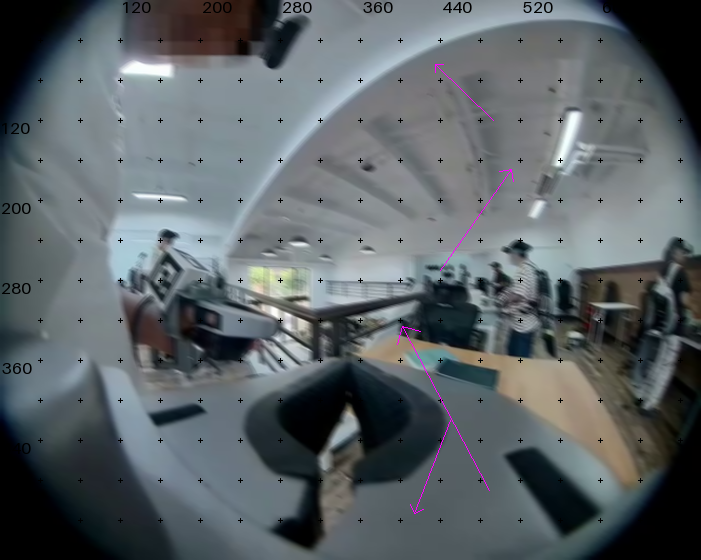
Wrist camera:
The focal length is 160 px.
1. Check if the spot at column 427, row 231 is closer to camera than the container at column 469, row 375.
no
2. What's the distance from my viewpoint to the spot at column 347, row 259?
approximately 7.1 m
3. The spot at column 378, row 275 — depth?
approximately 6.5 m
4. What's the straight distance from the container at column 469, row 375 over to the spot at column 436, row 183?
approximately 4.5 m
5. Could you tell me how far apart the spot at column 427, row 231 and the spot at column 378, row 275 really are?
approximately 2.6 m
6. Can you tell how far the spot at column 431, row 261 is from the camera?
approximately 6.1 m
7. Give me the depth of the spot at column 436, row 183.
approximately 3.6 m
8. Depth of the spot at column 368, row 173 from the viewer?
approximately 3.6 m
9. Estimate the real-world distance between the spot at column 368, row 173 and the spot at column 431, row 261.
approximately 4.2 m
